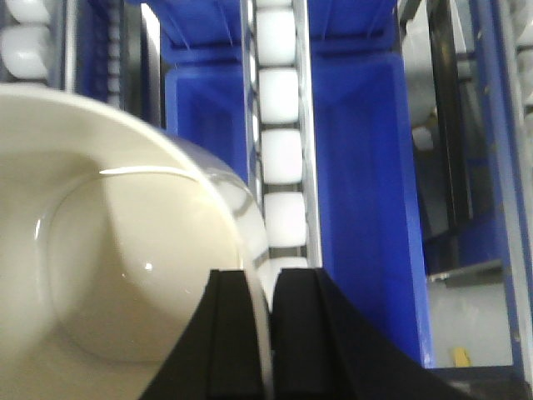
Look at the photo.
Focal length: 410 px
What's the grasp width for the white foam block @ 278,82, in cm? 2.1 centimetres
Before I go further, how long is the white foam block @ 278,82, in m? 0.030 metres
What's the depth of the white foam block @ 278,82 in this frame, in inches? 9.2 inches
